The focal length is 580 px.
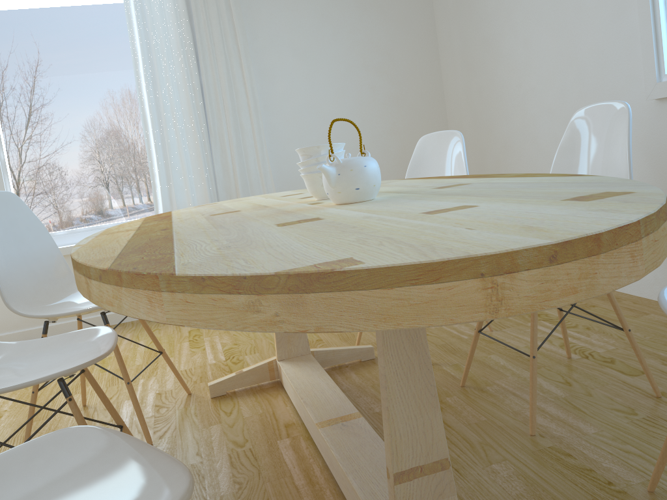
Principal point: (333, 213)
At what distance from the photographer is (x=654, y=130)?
2.48 metres

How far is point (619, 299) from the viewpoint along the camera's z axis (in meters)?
2.72

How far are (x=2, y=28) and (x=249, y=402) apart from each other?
285 cm

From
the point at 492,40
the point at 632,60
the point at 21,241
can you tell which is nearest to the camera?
the point at 21,241

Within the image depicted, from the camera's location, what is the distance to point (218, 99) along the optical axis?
3.71 metres

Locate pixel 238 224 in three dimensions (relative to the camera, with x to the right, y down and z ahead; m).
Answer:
(-0.21, 0.02, 1.28)

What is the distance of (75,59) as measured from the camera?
3633 millimetres

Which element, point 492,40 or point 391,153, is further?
point 391,153

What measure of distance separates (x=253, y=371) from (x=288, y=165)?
1937mm

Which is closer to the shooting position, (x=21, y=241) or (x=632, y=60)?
(x=21, y=241)

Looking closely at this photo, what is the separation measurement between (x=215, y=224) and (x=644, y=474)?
1.18 m

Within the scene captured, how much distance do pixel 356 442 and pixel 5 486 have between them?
0.91 m

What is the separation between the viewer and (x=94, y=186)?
3703mm

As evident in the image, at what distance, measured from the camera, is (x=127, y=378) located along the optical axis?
6.31 feet

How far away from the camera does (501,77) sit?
3.50m

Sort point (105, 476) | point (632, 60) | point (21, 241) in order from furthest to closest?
point (632, 60) → point (21, 241) → point (105, 476)

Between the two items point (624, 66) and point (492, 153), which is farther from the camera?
point (492, 153)

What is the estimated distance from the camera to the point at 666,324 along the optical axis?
2311mm

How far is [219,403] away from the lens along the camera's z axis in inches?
84.8

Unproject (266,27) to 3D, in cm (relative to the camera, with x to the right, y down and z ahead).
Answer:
(-45, -125, 386)

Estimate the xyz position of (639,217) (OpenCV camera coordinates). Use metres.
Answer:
(0.34, 0.00, 0.64)

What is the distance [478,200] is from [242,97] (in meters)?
2.94

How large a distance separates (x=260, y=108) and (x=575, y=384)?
268 cm
